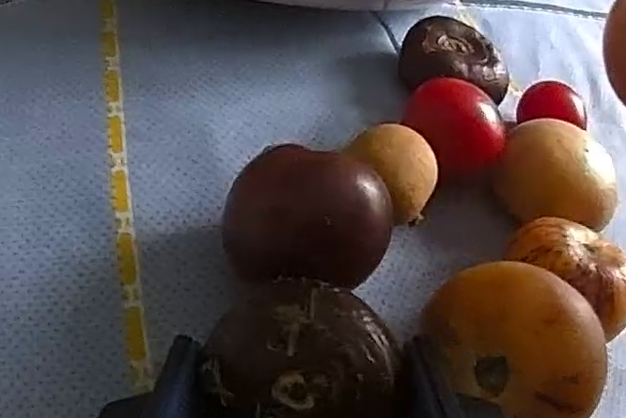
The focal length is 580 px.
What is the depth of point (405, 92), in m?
0.202
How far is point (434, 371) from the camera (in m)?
0.104
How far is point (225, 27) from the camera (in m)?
0.203
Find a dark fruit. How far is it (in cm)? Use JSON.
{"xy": [305, 212], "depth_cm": 12.3}
